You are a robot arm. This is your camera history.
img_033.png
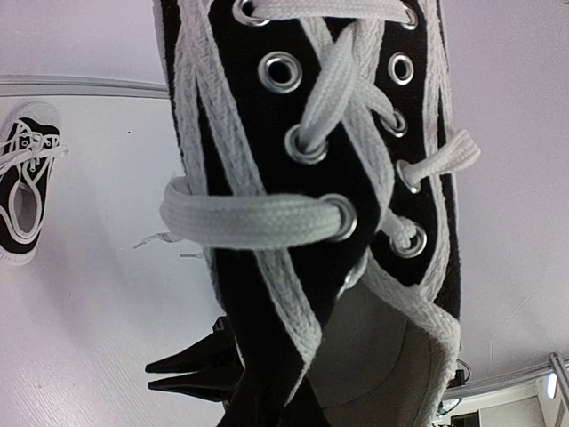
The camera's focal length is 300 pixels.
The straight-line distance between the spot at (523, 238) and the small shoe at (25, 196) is 912 mm.
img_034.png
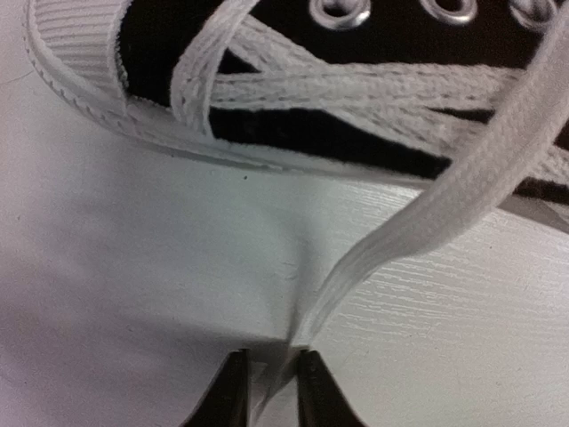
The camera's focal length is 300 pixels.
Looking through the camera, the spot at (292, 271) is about 91 mm away.
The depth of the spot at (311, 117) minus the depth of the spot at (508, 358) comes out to -51 mm.
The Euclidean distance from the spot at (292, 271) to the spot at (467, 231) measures 60 mm.
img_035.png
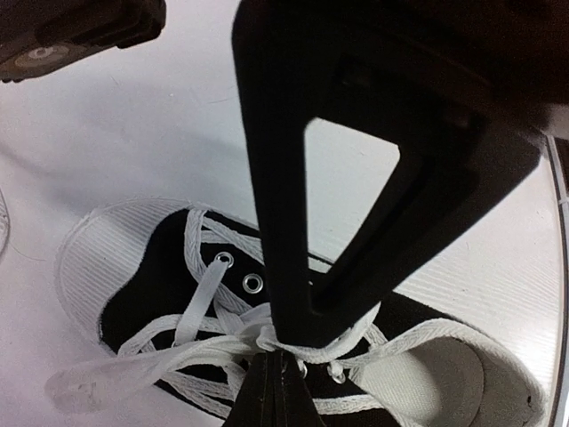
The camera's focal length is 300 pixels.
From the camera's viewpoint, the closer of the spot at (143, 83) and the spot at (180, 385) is the spot at (180, 385).
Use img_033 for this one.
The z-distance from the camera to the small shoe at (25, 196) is 283 mm.
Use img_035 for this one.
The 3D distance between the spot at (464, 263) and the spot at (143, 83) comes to 292 mm.
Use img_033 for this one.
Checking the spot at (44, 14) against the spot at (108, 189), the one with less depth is the spot at (44, 14).
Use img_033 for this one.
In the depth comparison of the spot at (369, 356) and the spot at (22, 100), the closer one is the spot at (369, 356).
